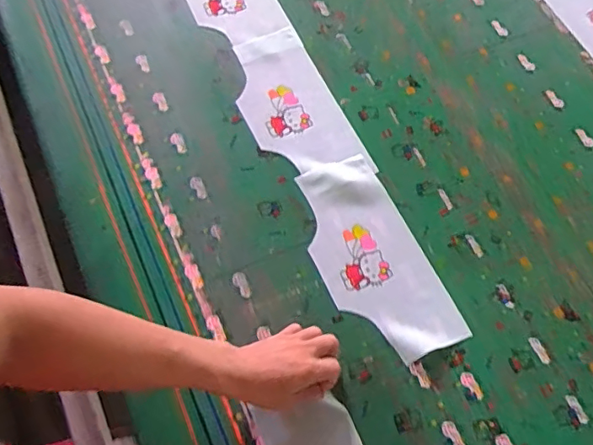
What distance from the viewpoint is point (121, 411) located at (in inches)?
24.37

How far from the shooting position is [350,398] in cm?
63.4

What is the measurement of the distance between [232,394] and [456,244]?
0.358m

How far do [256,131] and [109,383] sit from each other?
0.402 m

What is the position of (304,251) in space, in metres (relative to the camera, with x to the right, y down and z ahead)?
(0.011, 0.038, 0.698)

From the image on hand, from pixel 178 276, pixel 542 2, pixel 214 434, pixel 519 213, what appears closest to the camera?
pixel 214 434

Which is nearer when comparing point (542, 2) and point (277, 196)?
point (277, 196)

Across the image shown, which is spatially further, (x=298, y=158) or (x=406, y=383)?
(x=298, y=158)

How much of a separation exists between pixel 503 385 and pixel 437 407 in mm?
89

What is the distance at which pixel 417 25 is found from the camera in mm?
869

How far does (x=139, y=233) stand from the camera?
70.2 cm

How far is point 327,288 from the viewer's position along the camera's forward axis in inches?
26.73

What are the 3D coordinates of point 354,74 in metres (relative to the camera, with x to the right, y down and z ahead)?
(0.090, -0.231, 0.827)

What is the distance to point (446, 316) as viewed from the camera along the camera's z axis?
0.667 meters

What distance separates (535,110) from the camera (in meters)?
0.820

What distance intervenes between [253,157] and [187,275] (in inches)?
7.51

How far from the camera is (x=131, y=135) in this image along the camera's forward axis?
745 mm

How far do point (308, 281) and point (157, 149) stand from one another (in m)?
0.283

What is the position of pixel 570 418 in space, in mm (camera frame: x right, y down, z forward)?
(327, 234, 632)

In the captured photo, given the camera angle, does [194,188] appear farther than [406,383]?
Yes

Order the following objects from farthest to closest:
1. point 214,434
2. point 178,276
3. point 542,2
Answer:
1. point 542,2
2. point 178,276
3. point 214,434

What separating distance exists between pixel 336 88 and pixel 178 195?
293 millimetres

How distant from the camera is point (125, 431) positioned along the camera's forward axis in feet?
2.014
